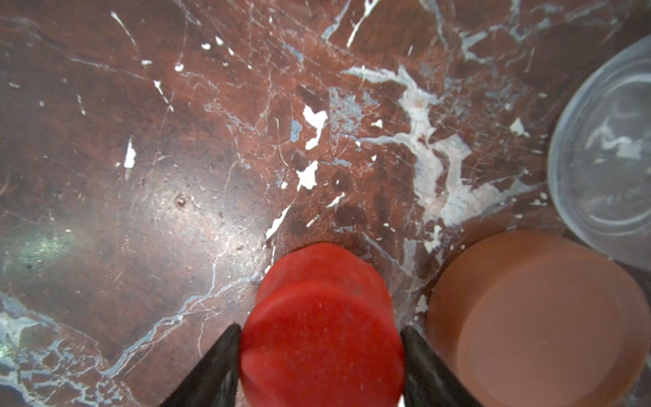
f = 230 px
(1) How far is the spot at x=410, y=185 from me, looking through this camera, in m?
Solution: Looks like 0.11 m.
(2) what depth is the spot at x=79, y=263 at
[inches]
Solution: 5 in, roughly.
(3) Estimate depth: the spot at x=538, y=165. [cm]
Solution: About 10 cm from the camera.
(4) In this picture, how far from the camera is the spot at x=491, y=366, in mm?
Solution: Roughly 102 mm.
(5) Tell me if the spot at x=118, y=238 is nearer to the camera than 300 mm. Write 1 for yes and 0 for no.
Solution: 1
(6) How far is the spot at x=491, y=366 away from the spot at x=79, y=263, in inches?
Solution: Just about 8 in.
